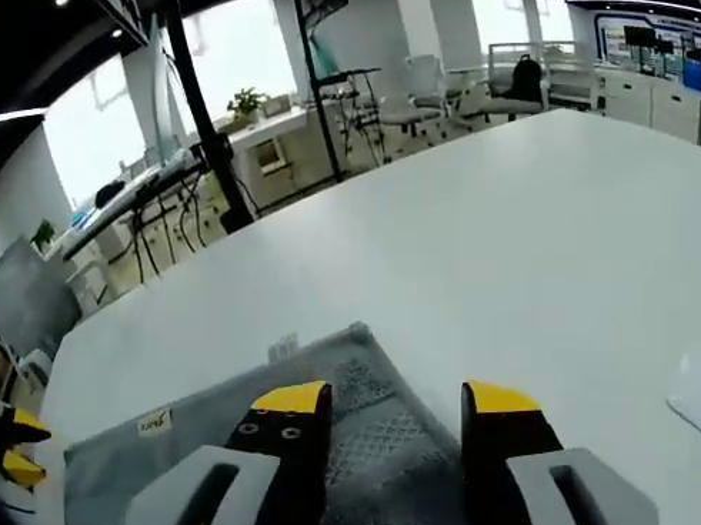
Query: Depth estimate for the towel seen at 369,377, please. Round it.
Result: 17cm.
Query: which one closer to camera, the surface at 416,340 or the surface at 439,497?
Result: The surface at 439,497.
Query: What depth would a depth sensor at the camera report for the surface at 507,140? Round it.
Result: 43cm.
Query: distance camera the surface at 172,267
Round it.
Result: 39cm.
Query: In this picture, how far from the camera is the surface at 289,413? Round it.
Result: 8cm.
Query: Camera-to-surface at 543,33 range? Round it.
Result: 340cm.
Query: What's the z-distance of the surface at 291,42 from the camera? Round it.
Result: 344cm.
